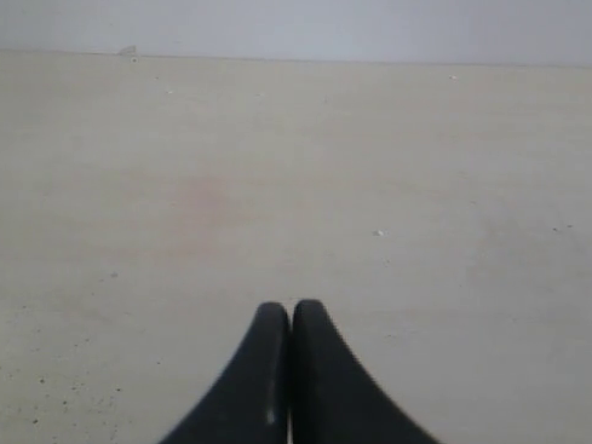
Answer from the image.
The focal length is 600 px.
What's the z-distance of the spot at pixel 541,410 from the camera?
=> 32.3 cm
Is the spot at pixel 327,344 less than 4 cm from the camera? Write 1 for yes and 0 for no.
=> 0
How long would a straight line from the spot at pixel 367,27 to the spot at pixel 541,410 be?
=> 45.2 cm
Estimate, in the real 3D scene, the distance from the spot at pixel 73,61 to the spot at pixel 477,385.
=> 56.4 cm
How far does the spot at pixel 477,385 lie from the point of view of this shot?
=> 33.4 cm
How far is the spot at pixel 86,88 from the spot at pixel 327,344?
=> 59.1 cm
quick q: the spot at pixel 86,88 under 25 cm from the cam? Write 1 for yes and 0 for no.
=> 0
